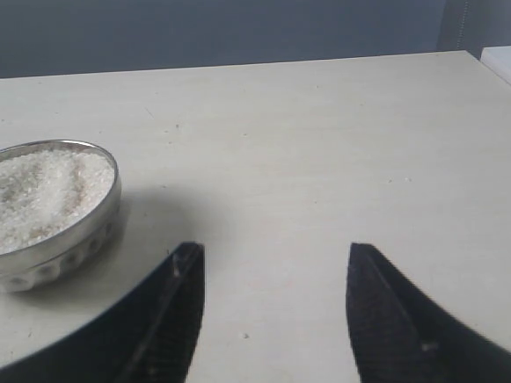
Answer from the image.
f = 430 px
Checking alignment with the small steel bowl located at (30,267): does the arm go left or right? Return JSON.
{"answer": "left"}

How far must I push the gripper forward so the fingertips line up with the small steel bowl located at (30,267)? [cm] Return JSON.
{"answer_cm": 13.9}

